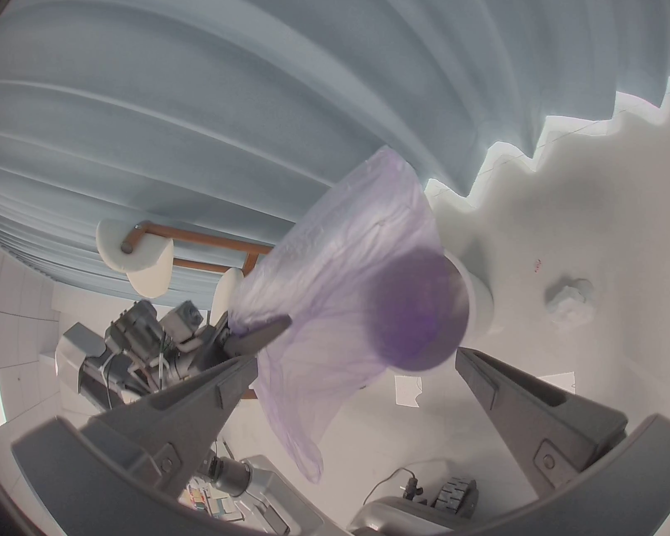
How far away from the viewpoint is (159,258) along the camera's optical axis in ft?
1.416

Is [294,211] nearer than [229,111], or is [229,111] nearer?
[229,111]

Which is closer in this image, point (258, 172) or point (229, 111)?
point (229, 111)

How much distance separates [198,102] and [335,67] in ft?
0.786

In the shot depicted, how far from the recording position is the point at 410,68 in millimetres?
251

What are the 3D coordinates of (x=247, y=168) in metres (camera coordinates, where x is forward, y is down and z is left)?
(0.456, -0.225, 0.207)

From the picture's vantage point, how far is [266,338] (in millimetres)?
214

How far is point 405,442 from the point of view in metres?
0.464

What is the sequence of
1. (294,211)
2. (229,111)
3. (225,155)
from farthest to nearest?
(294,211) > (225,155) > (229,111)

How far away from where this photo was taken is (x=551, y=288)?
316mm

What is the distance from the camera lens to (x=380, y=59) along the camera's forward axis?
240 mm

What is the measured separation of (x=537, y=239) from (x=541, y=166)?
183 millimetres

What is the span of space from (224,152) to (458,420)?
0.785 meters

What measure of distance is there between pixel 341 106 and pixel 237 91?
189 mm

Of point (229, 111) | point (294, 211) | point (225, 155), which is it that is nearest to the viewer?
point (229, 111)

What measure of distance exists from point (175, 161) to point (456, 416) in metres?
0.851

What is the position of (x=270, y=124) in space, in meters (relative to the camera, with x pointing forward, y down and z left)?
(0.345, -0.261, 0.125)

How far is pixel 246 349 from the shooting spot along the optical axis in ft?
0.707

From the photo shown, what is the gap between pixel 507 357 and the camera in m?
0.372

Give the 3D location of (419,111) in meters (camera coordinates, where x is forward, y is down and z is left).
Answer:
(0.321, -0.288, -0.152)

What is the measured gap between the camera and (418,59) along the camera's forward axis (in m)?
0.238

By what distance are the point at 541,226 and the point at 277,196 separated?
25.21 inches
